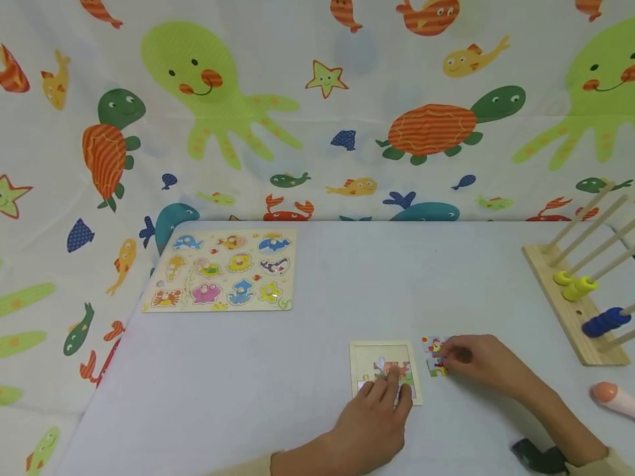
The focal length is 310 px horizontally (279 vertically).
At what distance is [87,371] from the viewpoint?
502mm

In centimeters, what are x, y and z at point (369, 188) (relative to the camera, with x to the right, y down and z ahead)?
(11.0, -11.7, 65.5)

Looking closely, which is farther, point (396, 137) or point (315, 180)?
point (315, 180)

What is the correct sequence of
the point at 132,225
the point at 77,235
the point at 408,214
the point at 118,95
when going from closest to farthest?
the point at 77,235 < the point at 118,95 < the point at 132,225 < the point at 408,214

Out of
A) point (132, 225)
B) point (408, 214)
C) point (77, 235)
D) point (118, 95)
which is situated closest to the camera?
point (77, 235)

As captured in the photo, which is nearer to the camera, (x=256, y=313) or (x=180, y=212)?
(x=256, y=313)

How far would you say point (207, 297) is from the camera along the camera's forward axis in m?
0.620

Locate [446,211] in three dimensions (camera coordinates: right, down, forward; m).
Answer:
(0.298, -0.068, 0.709)

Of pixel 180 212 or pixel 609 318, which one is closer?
pixel 609 318

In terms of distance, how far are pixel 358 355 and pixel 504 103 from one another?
51.5cm

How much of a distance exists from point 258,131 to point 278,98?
0.258 ft

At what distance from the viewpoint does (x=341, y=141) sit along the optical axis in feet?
1.843

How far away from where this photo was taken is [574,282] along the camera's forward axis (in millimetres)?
537

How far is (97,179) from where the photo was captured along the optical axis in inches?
19.26

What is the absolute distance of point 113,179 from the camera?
54.9cm

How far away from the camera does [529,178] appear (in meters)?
0.612

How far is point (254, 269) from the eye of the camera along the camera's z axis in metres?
0.657

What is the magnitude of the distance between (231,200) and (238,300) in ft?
0.858

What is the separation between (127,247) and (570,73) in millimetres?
780

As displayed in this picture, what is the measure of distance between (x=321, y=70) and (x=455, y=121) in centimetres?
24.0

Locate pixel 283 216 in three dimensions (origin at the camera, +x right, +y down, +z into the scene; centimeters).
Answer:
(-8.2, -5.9, 75.6)

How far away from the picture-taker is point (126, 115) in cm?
53.3

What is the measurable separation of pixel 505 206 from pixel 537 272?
0.174 m
